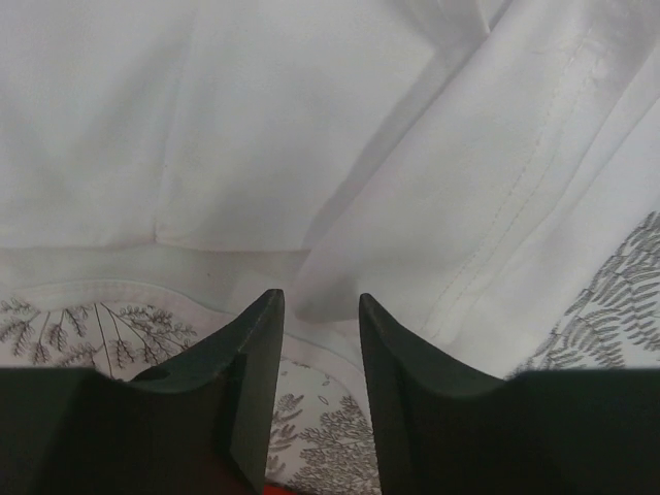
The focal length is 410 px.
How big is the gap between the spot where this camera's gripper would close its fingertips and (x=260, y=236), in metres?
0.04

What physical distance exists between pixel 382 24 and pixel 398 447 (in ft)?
0.42

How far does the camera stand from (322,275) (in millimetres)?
172

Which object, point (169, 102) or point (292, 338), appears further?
point (292, 338)

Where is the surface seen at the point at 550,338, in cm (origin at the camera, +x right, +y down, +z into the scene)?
(10.8, 4.2, 19.0)

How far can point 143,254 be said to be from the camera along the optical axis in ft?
0.57

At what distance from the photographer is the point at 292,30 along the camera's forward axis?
0.14 m

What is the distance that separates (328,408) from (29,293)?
0.15 metres

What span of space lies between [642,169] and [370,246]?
0.11 metres

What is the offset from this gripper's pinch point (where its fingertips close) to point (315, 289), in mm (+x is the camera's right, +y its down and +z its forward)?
(-2, -1, 27)

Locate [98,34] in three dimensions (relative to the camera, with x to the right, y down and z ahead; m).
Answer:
(-0.077, -0.075, 0.138)

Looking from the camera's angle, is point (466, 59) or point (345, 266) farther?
point (345, 266)

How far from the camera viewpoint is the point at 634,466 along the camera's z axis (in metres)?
0.03

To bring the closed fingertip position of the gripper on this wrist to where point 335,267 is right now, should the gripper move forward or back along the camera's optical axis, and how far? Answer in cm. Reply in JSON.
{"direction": "forward", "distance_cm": 2.0}

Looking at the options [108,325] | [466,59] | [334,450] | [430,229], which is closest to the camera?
[466,59]

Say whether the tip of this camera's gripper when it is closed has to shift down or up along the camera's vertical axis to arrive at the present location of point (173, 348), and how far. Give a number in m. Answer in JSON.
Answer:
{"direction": "down", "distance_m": 0.029}

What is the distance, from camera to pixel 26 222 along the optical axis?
0.555 feet

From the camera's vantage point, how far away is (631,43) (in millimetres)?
137

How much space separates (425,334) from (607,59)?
124 mm

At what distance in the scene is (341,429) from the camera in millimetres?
218

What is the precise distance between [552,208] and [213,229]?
138mm

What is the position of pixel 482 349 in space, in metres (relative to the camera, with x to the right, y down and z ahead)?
(0.076, 0.046, 0.191)

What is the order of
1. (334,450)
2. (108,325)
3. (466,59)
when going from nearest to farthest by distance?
1. (466,59)
2. (108,325)
3. (334,450)

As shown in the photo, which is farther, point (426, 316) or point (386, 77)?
point (426, 316)

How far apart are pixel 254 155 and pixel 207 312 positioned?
0.254 feet

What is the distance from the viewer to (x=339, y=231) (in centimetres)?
16.5

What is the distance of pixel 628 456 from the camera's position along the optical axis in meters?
0.03
